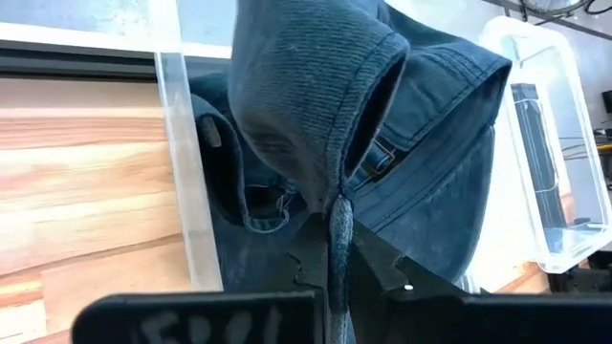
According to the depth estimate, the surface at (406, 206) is 16.2 centimetres from the camera.
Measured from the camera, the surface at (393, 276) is 6.5 centimetres away.
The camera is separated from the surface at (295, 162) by 11.2 centimetres.
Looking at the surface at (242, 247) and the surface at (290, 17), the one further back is the surface at (242, 247).
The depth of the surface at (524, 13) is 257.6 centimetres.
